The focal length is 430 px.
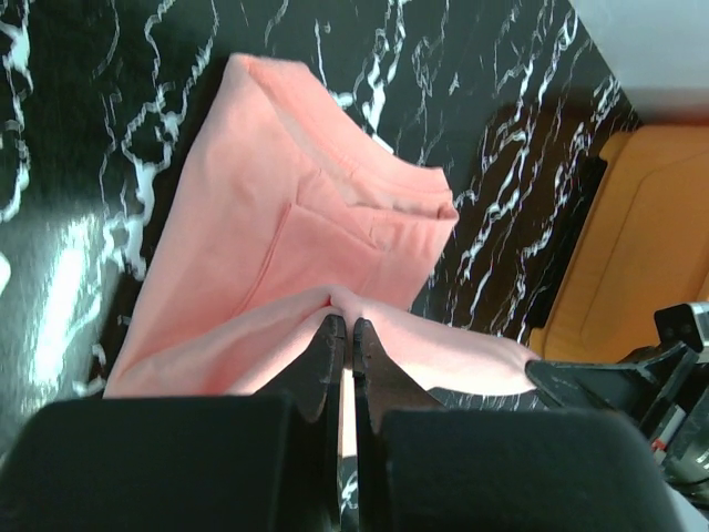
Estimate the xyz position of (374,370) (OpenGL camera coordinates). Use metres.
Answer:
(0.004, -0.022, -0.094)

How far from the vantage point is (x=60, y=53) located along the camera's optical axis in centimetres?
18.6

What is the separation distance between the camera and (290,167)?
271 mm

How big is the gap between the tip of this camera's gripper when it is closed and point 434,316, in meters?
0.298

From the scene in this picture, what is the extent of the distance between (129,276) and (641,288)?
1.693 feet

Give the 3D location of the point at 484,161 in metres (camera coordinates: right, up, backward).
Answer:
(0.120, 0.101, -0.402)

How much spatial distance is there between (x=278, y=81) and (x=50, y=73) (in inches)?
4.35

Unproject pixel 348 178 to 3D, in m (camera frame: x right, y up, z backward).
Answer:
(-0.005, 0.063, -0.301)

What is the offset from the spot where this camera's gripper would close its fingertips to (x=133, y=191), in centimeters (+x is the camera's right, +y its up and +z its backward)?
(-11.4, 6.0, -7.3)

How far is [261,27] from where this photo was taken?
23.6 cm

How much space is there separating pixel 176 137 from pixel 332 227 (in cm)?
11.6

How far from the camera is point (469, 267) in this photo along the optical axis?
44.3 cm

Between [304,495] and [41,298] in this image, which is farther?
[41,298]

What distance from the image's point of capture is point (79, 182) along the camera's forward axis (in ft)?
0.676

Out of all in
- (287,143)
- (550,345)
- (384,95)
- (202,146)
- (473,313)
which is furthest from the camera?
(550,345)

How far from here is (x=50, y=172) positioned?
19.8 centimetres

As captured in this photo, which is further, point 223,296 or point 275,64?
point 223,296

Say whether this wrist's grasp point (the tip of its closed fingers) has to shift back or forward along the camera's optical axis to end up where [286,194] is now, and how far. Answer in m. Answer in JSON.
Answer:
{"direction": "forward", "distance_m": 0.125}

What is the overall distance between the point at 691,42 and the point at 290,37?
1.294 ft

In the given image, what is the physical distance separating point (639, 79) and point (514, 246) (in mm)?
245

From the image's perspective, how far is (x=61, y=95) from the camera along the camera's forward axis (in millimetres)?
191

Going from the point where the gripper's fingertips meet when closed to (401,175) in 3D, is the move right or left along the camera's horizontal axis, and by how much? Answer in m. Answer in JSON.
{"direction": "right", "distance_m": 0.037}

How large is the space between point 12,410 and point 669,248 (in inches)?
23.08

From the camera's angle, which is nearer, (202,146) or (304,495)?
(304,495)

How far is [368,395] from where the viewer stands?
81mm

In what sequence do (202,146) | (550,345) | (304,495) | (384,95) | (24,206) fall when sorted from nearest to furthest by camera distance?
(304,495) < (24,206) < (202,146) < (384,95) < (550,345)

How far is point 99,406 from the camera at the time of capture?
0.034 m
